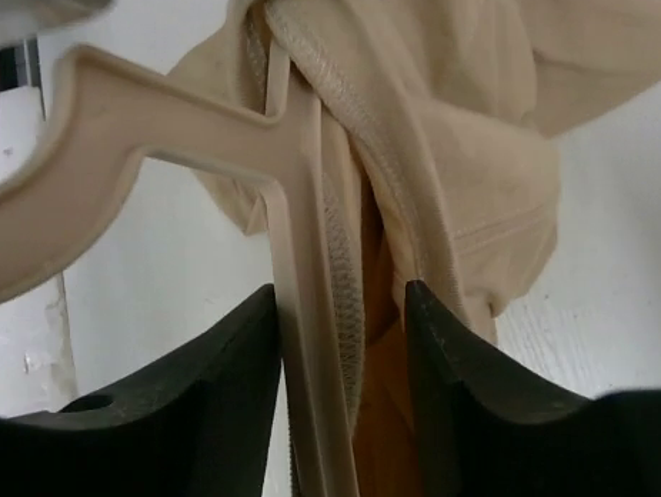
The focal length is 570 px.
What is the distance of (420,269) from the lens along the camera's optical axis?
173 millimetres

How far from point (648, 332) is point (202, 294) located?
0.287 m

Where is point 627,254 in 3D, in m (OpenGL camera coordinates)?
(0.192, -0.004, -0.353)

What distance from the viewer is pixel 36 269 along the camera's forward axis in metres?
0.090

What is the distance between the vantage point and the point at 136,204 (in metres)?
0.393

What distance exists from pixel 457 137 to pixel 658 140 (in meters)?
0.241

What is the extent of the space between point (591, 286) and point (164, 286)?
27.7cm

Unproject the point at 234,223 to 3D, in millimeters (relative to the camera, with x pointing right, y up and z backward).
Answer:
(-64, 17, -383)

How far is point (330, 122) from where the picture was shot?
150 millimetres

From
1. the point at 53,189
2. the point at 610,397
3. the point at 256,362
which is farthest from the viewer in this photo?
the point at 256,362

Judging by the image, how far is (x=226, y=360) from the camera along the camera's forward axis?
0.094 metres

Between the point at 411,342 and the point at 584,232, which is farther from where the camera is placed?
the point at 584,232

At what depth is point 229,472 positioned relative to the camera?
0.092 m

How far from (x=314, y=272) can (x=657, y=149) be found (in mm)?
326

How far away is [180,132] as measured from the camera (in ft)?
0.356

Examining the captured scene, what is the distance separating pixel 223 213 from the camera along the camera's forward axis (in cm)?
38.5

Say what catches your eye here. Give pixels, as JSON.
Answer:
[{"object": "hanger", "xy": [176, 140]}]
